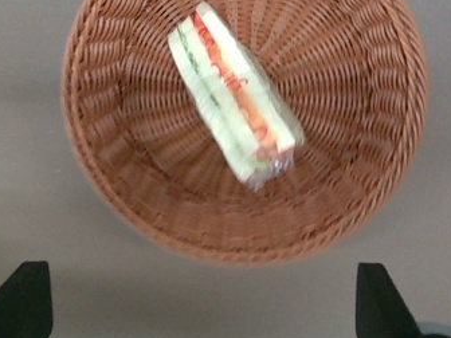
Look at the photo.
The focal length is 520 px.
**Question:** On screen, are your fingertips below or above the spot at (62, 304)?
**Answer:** above

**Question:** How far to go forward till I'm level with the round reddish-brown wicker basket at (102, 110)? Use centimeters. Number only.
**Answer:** 28.6

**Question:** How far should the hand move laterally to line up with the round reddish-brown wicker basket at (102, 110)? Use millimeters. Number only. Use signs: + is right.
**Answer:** -109

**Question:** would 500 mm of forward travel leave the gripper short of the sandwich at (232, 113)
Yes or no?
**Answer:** no

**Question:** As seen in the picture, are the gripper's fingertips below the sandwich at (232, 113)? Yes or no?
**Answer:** yes

